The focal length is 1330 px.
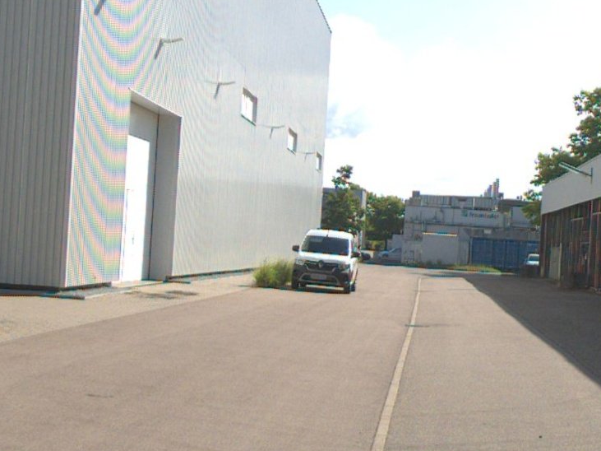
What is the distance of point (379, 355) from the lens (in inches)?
744

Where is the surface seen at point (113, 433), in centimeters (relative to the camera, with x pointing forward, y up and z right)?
(1006, -148, -140)

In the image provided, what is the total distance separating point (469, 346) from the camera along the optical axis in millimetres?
21200

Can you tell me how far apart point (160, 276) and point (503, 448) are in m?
27.6

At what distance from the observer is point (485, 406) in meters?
13.2

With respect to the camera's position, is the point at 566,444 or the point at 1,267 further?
the point at 1,267

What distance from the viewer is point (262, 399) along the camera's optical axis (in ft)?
42.0

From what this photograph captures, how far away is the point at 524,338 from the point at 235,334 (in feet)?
19.0

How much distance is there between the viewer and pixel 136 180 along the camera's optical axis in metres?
35.1

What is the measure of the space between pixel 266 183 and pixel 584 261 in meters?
16.4

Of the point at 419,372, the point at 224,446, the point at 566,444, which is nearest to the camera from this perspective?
the point at 224,446

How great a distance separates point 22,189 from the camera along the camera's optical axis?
87.3 ft

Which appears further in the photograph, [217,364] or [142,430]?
[217,364]

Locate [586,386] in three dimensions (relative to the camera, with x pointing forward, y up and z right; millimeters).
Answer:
(15248, -1789, 3335)

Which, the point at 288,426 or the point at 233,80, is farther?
the point at 233,80

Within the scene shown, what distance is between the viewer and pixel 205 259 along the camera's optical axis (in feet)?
140

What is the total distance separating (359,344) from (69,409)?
10078 mm

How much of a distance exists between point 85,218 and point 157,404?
16095mm

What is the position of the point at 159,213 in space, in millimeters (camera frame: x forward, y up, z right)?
(37472, 311, -3903)

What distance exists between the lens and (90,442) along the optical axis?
31.7 ft

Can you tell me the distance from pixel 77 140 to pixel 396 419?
619 inches

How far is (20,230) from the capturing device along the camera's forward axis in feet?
87.3

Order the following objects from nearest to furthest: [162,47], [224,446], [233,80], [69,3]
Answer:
[224,446] < [69,3] < [162,47] < [233,80]
